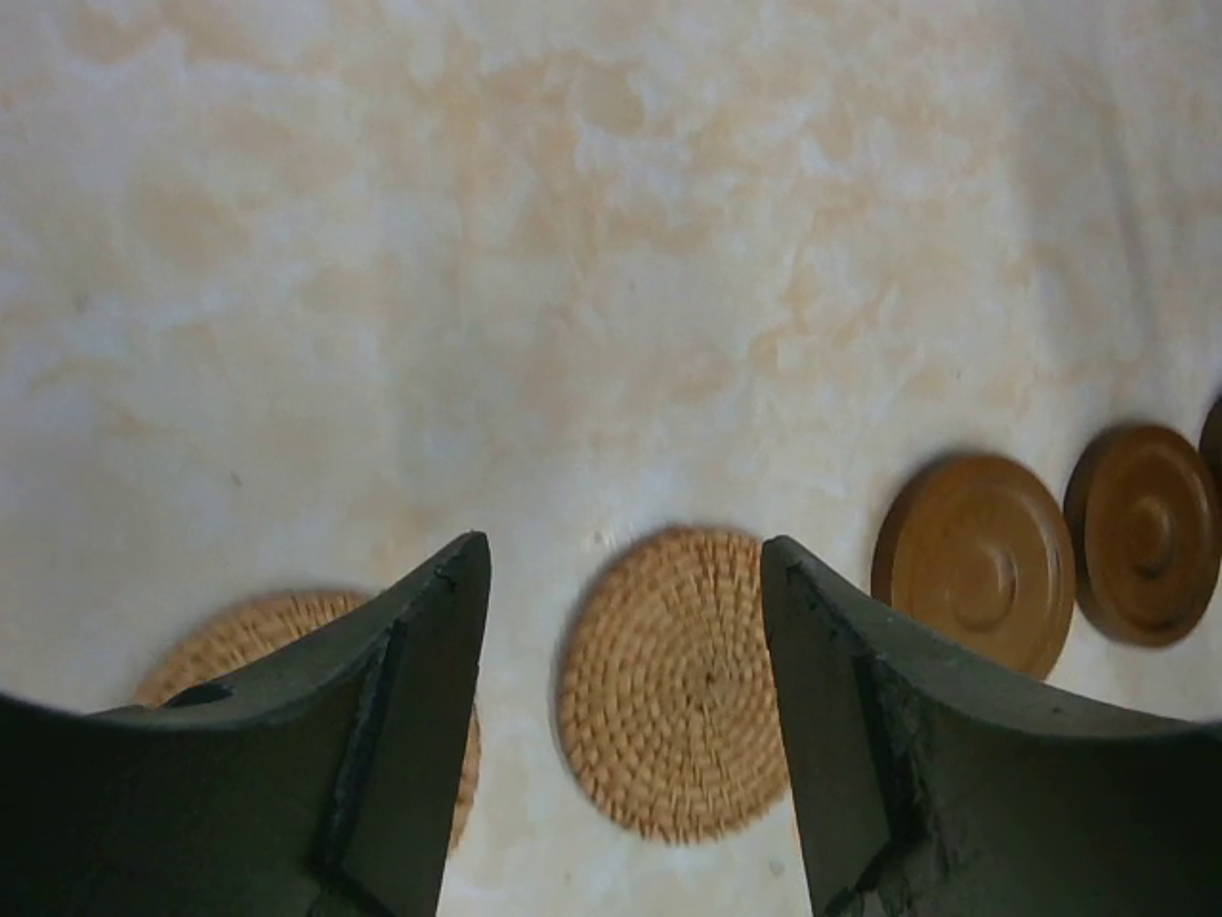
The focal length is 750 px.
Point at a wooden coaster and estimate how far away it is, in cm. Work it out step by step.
Pixel: (1138, 497)
Opposite edges: (1130, 429), (1162, 644)
Span in pixels = sqrt((1162 - 1130)^2 + (644 - 429)^2) = 217 px
True span: about 10.5 cm
Depth = focal length * true span / span in pixels = 750 * 10.5 / 217 = 36.3 cm
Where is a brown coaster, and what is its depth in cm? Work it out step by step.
Pixel: (669, 696)
Opposite edges: (647, 542), (684, 843)
Span in pixels = sqrt((684 - 647)^2 + (843 - 542)^2) = 303 px
True span: about 10.4 cm
Depth = focal length * true span / span in pixels = 750 * 10.4 / 303 = 25.7 cm
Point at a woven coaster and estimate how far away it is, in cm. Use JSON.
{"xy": [270, 621], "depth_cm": 20.2}
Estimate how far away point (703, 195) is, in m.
0.27
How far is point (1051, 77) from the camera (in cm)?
35.3
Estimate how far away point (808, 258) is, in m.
0.29
